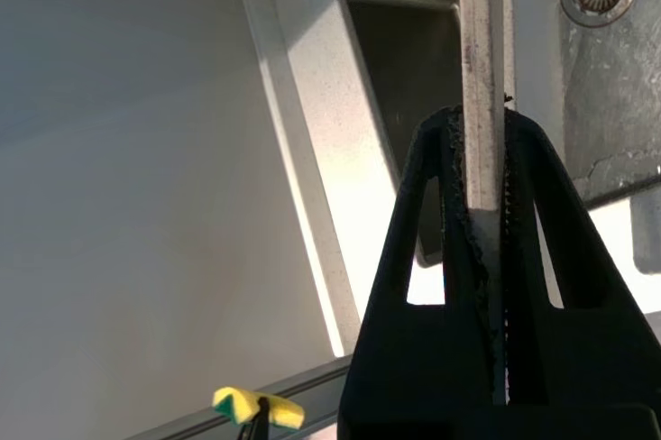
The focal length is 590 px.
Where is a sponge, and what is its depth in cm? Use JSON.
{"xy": [234, 401], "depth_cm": 58.5}
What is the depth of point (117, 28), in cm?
76.8
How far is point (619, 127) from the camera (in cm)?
73.6
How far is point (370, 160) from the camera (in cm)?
78.4
